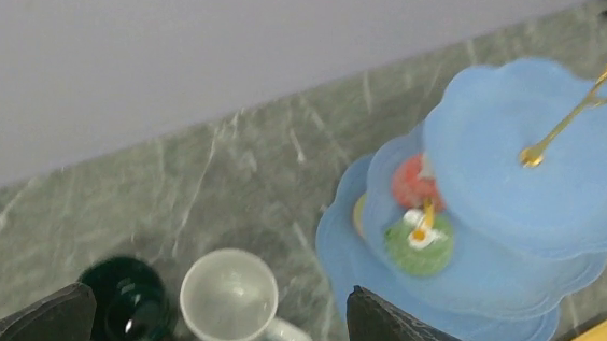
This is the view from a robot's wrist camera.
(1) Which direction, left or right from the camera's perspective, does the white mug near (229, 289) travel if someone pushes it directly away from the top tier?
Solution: left
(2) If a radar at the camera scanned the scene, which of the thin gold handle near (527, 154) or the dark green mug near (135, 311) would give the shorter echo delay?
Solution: the thin gold handle
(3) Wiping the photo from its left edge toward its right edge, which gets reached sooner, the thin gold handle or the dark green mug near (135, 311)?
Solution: the dark green mug
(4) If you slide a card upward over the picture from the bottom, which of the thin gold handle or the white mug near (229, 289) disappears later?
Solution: the thin gold handle
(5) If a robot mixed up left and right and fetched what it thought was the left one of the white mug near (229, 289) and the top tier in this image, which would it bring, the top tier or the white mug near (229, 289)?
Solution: the top tier
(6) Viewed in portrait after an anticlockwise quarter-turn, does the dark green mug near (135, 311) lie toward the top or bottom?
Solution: bottom
